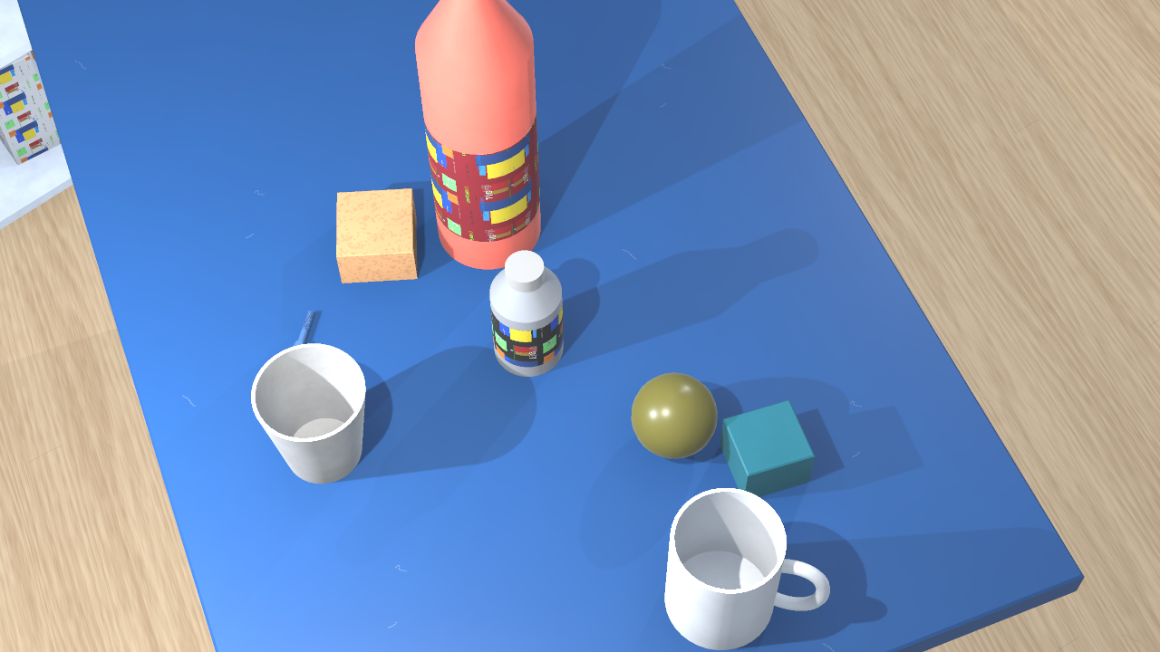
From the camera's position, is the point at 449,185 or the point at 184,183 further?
the point at 184,183

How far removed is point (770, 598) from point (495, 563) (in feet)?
0.707

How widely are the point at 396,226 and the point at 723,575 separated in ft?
1.302

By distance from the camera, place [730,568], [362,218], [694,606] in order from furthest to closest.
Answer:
[362,218] > [730,568] > [694,606]

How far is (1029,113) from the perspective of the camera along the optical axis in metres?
2.520

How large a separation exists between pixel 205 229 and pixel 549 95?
328 mm

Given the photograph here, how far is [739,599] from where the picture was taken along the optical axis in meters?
1.197

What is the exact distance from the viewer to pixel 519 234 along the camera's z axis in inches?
56.39

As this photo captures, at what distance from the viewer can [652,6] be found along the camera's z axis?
161.8cm

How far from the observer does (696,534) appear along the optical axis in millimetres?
1278

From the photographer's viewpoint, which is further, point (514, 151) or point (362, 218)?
point (362, 218)

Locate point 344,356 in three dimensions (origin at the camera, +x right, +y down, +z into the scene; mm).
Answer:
(-177, 23, 1306)

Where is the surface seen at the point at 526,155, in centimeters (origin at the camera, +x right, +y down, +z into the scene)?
(-4.2, -13.4, 135.8)

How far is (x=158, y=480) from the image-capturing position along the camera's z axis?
2202mm

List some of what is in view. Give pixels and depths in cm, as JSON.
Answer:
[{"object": "ball", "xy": [674, 416], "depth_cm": 130.9}, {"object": "cup", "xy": [313, 408], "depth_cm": 136.5}]

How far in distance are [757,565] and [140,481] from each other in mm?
1135

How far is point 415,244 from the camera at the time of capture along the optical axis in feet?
4.768

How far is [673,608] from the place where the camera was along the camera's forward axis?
126.1 centimetres
